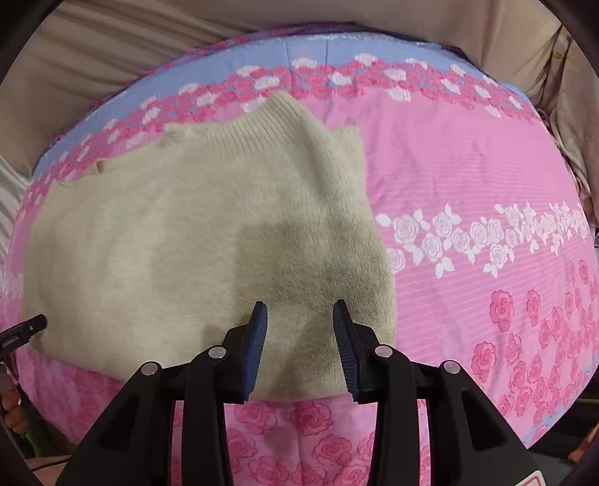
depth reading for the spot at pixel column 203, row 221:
16.3 cm
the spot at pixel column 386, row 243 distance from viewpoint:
18.0 cm
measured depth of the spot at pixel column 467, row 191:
19.1 cm
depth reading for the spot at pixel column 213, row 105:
26.1 cm
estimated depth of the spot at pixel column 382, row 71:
26.3 cm
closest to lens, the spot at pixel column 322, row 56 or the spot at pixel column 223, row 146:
the spot at pixel column 223, row 146
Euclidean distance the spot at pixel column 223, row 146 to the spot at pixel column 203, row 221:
8.4 cm
